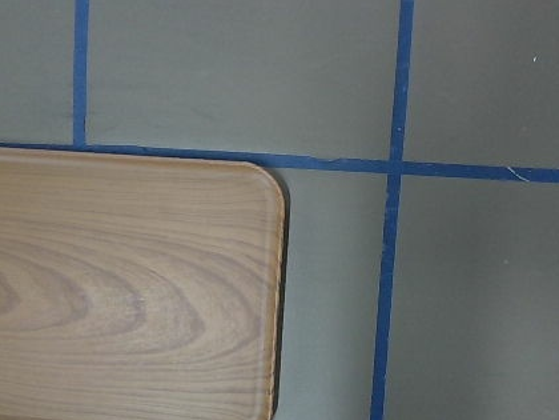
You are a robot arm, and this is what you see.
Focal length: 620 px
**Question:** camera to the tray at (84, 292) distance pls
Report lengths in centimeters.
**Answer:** Looks like 49 cm.

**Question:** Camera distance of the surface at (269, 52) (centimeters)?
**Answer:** It's 47 cm away.

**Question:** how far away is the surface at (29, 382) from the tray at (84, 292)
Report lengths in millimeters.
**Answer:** Approximately 87 mm.

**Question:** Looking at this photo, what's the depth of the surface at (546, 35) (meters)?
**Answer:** About 0.46 m.

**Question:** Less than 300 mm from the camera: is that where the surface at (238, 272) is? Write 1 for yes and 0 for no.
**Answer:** 0

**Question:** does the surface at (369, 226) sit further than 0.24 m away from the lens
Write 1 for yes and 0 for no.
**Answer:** 1

